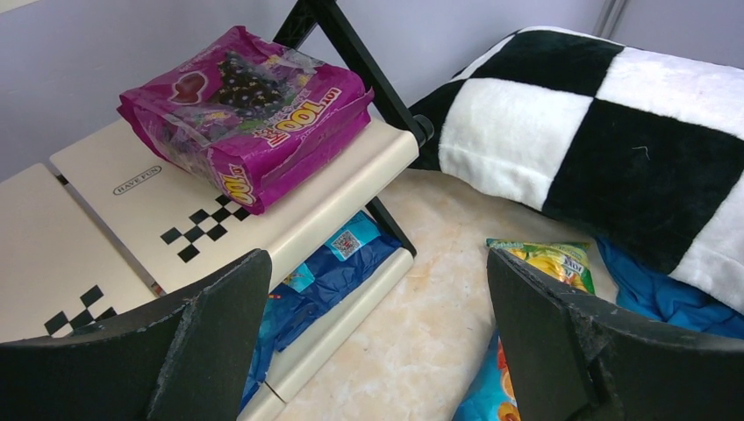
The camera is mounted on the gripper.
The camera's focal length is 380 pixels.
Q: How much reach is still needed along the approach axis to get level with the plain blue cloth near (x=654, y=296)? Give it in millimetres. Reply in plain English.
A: Moving straight along its axis, the tool tip reaches the level of the plain blue cloth near (x=654, y=296) after 126 millimetres.
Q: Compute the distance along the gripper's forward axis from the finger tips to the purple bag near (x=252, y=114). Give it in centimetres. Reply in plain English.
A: Looking down the gripper's axis, the fingertips are behind the purple bag near (x=252, y=114) by 15.8 centimetres.
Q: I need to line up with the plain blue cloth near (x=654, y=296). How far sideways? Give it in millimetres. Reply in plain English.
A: The left/right gap between the gripper fingers and the plain blue cloth near (x=654, y=296) measures 324 millimetres to the right.
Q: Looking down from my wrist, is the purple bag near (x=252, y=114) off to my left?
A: yep
